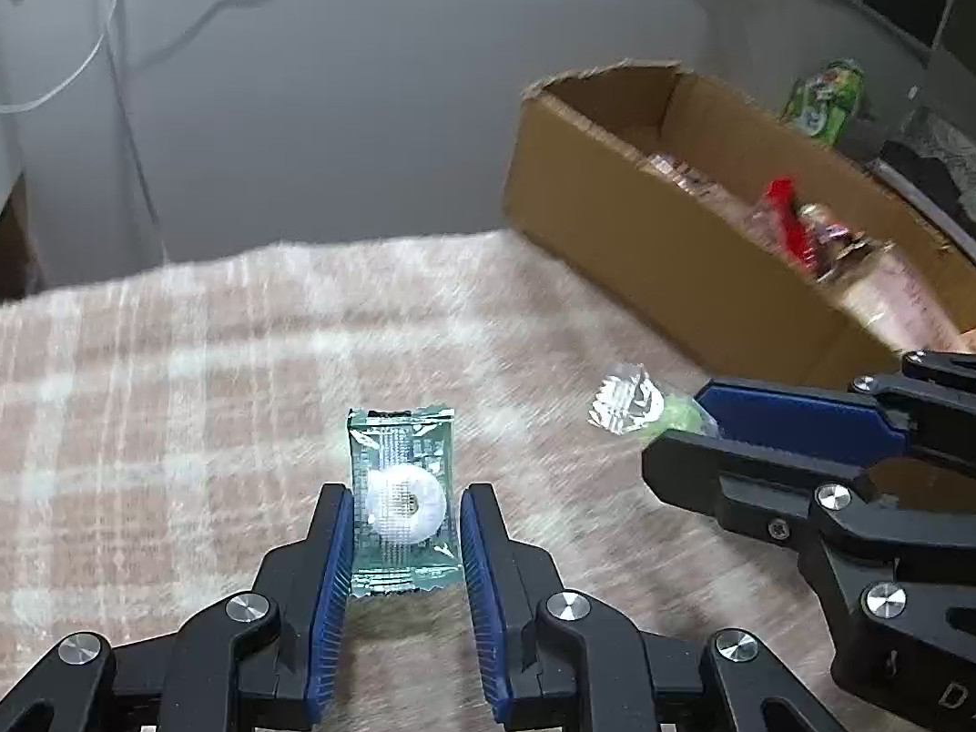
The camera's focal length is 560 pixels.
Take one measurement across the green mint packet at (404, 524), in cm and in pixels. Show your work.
True span ≈ 4.2 cm
Edge pixels: (399, 410), (407, 591)
Apparent span = √((407 - 399)² + (591 - 410)²) = 181 px
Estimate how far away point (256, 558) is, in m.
0.136
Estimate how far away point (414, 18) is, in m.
0.513
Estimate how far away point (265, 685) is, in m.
0.066
